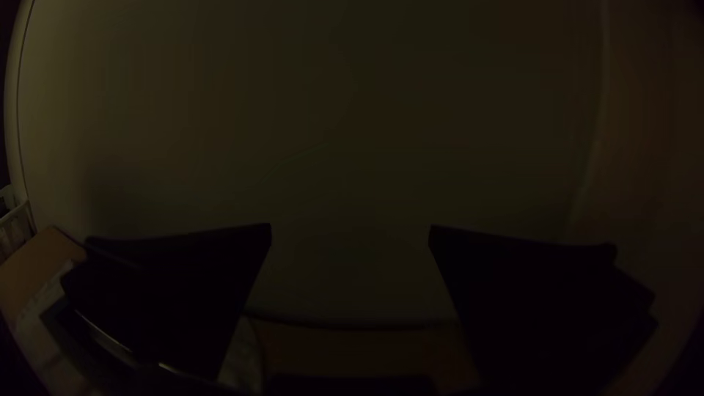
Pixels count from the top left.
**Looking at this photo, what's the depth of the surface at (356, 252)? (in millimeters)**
380 millimetres.

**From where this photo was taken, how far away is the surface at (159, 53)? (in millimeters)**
271 millimetres.

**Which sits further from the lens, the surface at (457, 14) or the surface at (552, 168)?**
The surface at (552, 168).

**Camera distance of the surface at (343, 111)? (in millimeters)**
318 millimetres.

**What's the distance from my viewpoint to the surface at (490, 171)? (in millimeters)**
356 millimetres.

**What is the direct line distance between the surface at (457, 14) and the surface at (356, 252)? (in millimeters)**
389 millimetres.

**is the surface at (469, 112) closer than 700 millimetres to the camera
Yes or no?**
Yes.

